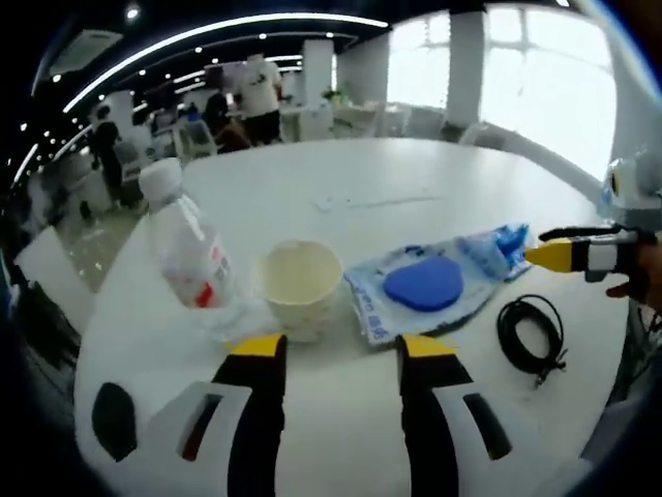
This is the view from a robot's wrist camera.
**Question:** How far away from the viewer does pixel [357, 142] sit? [meters] Number only.
**Answer:** 0.866

**Question:** How far away from the viewer does pixel [183, 288] sit? [meters] Number only.
**Answer:** 0.134

**Question:** How far away from the viewer does pixel [432, 99] sit? [meters] Number only.
**Answer:** 2.611

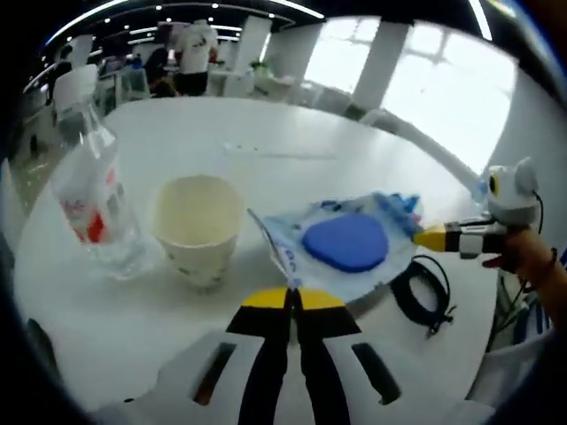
**Question:** How far away from the viewer does pixel [204, 325] sit? [meters] Number only.
**Answer:** 0.121

**Question:** How far away from the viewer does pixel [324, 154] sit? [meters] Number only.
**Answer:** 0.455

**Question:** How far away from the viewer does pixel [352, 247] sit? [meters] Number only.
**Answer:** 0.176

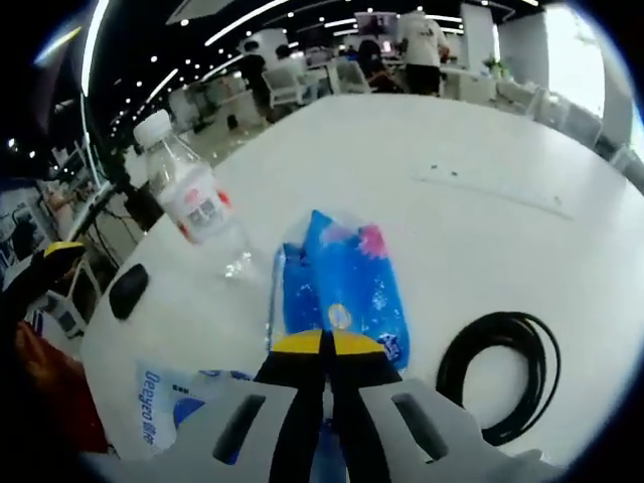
**Question:** How far away from the viewer does pixel [442, 167] sit? [meters] Number only.
**Answer:** 0.271

**Question:** How far away from the viewer does pixel [207, 361] sit? [meters] Number only.
**Answer:** 0.148

**Question:** How far away from the viewer does pixel [223, 126] sit? [meters] Number only.
**Answer:** 3.877

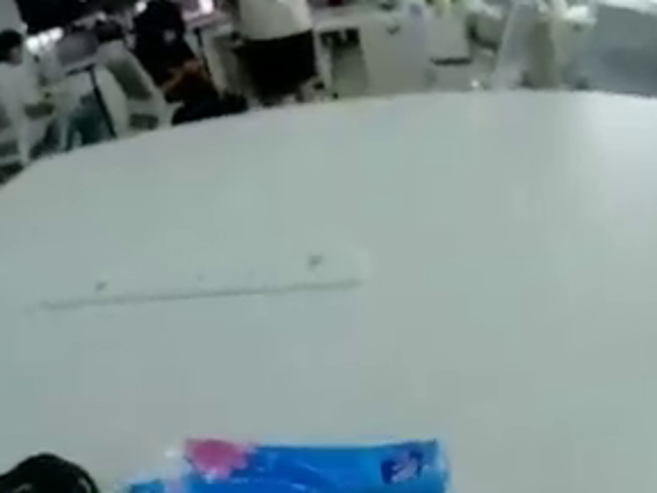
**Question:** How far away from the viewer does pixel [587, 87] sit? [meters] Number only.
**Answer:** 1.890

**Question:** How far away from the viewer does pixel [350, 30] sit? [meters] Number only.
**Answer:** 2.768

**Question:** How far away from the viewer does pixel [242, 430] sit? [meters] Number only.
**Answer:** 0.247

